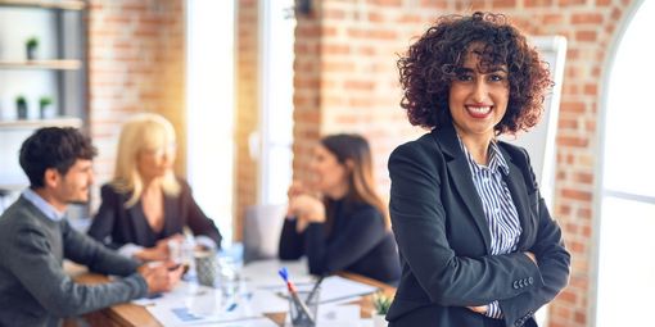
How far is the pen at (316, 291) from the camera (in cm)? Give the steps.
Opposite edges: (324, 275), (306, 303)
Actual size parallel to the image plane ≈ 9.7 cm
Size in the image = √((324 - 306)² + (303 - 275)²) = 33 px
Focal length ≈ 840 px
Distance from the camera = focal length · actual size / size in the image = 840 · 9.7 / 33 = 246.9 cm
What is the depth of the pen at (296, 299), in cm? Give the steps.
Opposite edges: (280, 268), (313, 325)
Actual size parallel to the image plane ≈ 19.0 cm
Size in the image = √((313 - 280)² + (325 - 268)²) = 66 px
Distance from the camera = focal length · actual size / size in the image = 840 · 19.0 / 66 = 241.8 cm
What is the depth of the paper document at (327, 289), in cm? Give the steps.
Opposite edges: (281, 297), (367, 284)
Actual size parallel to the image plane ≈ 30.1 cm
Size in the image = √((367 - 281)² + (297 - 284)²) = 87 px
Distance from the camera = focal length · actual size / size in the image = 840 · 30.1 / 87 = 290.6 cm
